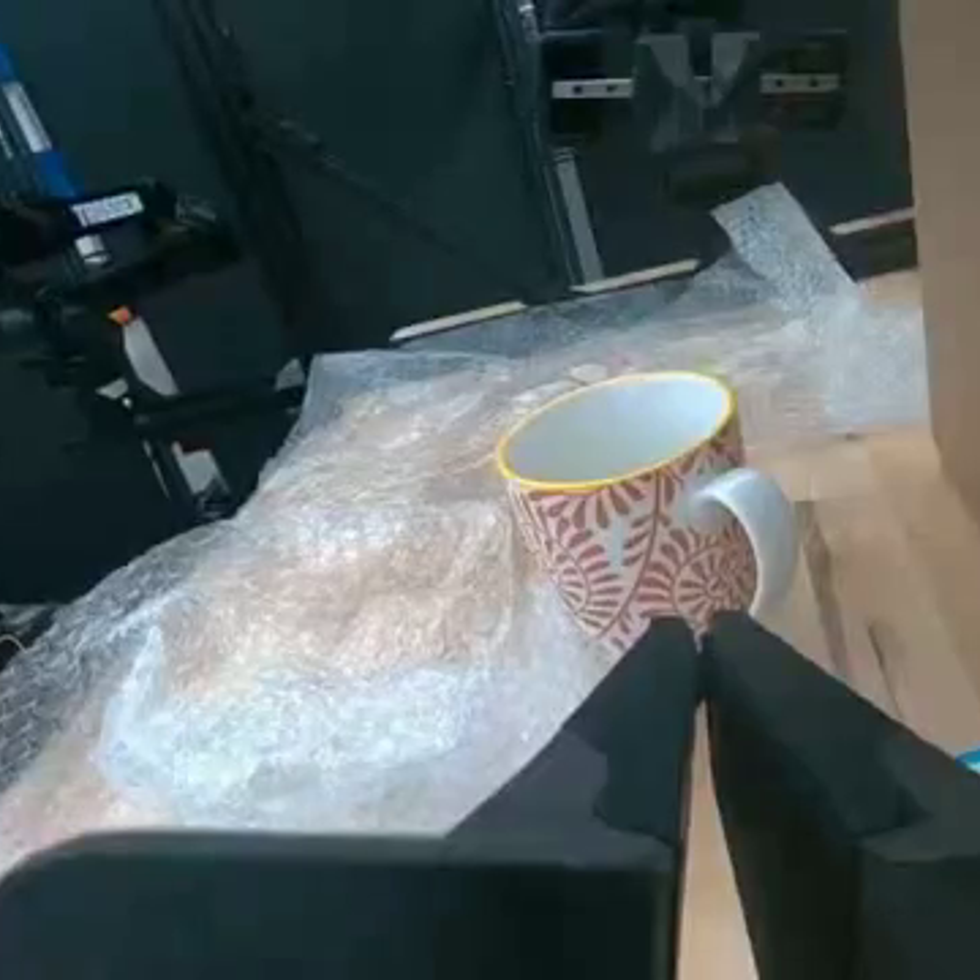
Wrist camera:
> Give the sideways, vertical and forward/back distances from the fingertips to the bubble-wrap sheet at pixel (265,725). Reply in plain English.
It's 14.3 cm to the left, 14.4 cm down and 18.6 cm forward.
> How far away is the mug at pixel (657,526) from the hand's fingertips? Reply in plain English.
Around 16.0 cm to the mug at pixel (657,526).
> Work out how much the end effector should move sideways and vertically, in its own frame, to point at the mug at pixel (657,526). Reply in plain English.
The in-plane displacement from the gripper axis to the mug at pixel (657,526) amounts to 0.3 cm to the right and 4.8 cm down.
